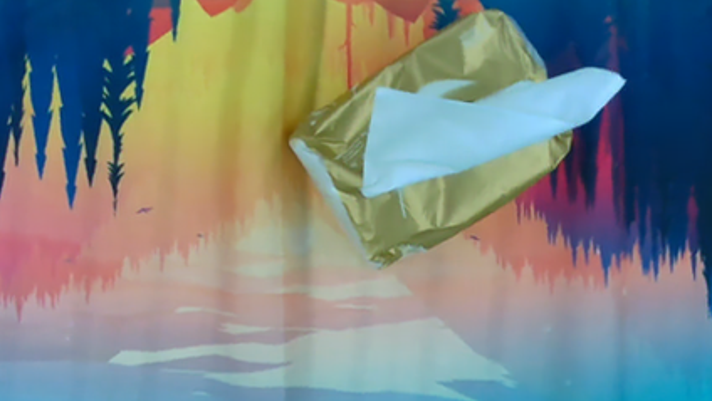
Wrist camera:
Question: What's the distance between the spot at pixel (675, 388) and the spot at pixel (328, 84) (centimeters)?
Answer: ~27.4 centimetres

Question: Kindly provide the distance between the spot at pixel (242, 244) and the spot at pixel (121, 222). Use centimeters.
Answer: Just about 6.9 centimetres.

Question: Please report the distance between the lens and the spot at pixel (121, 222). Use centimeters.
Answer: 43.6 centimetres, roughly.

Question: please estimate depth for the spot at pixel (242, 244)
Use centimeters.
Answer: The spot at pixel (242, 244) sits about 43.6 centimetres away.

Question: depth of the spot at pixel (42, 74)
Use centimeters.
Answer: 43.7 centimetres.

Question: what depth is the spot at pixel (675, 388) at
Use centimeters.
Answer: It's about 44.6 centimetres away.

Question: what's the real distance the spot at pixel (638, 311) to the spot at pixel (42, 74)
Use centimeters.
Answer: About 37.1 centimetres apart.

